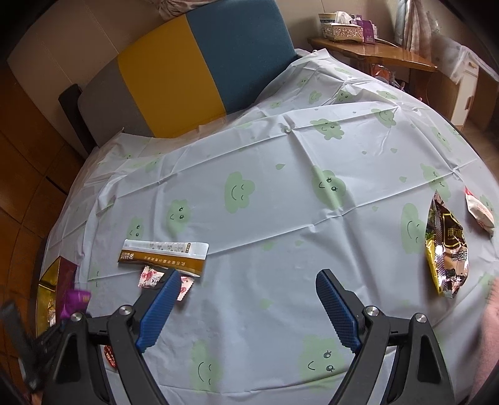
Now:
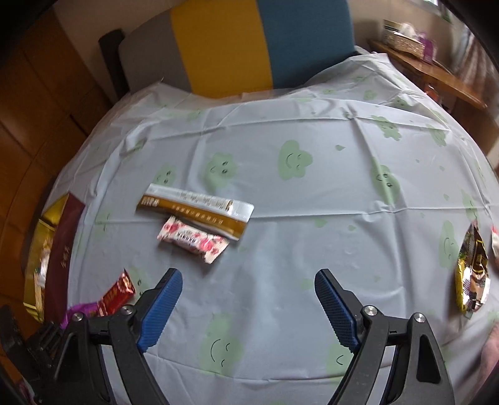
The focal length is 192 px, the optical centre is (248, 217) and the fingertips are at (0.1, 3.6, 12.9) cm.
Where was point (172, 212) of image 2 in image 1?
[146, 261]
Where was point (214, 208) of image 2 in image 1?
[177, 252]
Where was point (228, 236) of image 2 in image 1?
[191, 275]
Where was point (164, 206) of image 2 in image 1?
[138, 258]
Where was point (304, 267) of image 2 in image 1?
[259, 290]
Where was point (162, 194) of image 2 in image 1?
[135, 247]
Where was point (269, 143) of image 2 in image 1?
[215, 180]
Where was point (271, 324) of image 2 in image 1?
[240, 344]
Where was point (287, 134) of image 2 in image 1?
[230, 167]
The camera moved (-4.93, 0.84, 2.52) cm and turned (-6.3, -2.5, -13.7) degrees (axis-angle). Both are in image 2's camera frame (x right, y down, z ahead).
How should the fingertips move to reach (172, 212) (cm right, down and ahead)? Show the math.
In image 1: (146, 261)
Lens distortion: too large to triangulate
Depth by eye ≈ 22.5 cm
Right of the camera ≈ -9.3 cm
Down from the camera ≈ -0.7 cm
Offset = (right, down, depth) − fingertips = (-9.3, -0.7, 22.5) − (0.1, 3.6, 12.9) = (-9.4, -4.3, 9.6) cm
If I closed now, would that point be between the fingertips? no
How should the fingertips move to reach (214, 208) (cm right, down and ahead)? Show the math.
In image 1: (177, 252)
Lens distortion: too large to triangulate
Depth by eye ≈ 21.6 cm
Right of the camera = (x − centre x) × depth / focal length = (214 − 248) × 21.6 / 192 = -3.8 cm
Down from the camera = (y − centre y) × depth / focal length = (208 − 217) × 21.6 / 192 = -1.0 cm
Offset = (right, down, depth) − fingertips = (-3.8, -1.0, 21.6) − (0.1, 3.6, 12.9) = (-3.9, -4.6, 8.7) cm
If I closed now, would that point be between the fingertips? no
